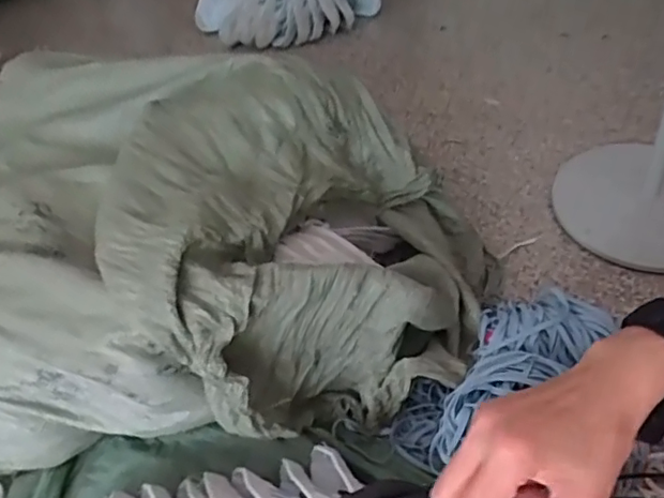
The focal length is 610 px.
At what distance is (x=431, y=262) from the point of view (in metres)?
0.947

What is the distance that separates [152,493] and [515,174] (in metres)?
1.045

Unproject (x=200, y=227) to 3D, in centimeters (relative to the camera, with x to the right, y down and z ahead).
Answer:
(-14.7, -2.5, 74.9)

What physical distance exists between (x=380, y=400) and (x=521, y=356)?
0.693 feet

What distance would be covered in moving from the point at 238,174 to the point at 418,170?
32.5 cm

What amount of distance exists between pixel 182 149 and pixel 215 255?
18.5 cm

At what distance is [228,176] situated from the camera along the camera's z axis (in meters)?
0.900

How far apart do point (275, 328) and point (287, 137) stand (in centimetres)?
31.8

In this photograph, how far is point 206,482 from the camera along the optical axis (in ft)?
2.625

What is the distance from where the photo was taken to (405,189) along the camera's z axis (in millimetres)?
1082

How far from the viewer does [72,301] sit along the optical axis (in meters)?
0.778

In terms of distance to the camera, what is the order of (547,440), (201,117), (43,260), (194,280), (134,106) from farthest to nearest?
1. (134,106)
2. (201,117)
3. (43,260)
4. (194,280)
5. (547,440)

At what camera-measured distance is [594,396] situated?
0.332 metres

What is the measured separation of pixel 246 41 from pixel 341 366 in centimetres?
119.6

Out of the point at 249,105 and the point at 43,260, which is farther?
the point at 249,105

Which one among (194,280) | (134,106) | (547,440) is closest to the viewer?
(547,440)

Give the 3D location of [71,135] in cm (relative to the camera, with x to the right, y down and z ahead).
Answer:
(-40.0, -17.9, 105.3)

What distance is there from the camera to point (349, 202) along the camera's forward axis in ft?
3.433

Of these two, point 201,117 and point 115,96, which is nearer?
point 201,117

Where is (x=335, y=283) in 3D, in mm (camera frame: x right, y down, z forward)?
(8, 44, 781)

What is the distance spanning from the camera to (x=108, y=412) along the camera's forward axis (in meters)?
0.829

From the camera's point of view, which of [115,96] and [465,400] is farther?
[115,96]

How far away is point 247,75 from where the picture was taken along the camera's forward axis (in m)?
0.997
